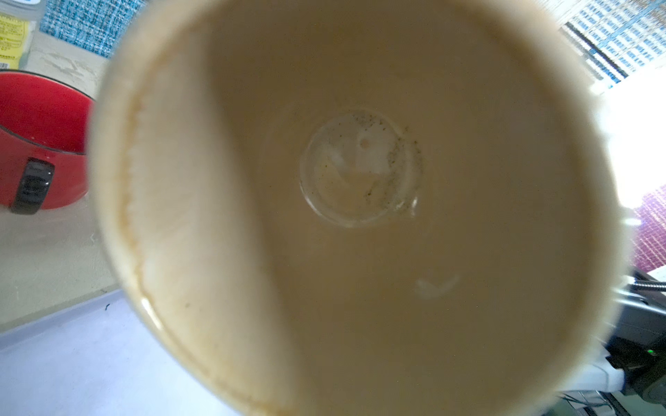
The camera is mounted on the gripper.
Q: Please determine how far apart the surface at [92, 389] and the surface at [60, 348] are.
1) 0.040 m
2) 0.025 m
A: 1)
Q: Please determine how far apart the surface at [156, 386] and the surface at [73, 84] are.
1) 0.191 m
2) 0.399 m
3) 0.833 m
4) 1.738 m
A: 2)
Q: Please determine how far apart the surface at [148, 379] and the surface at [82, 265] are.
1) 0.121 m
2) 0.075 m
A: 1)
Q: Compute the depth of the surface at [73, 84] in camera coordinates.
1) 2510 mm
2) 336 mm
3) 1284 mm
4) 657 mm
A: 2)
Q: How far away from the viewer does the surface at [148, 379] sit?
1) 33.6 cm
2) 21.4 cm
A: 2)
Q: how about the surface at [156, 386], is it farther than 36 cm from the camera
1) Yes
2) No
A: 2)
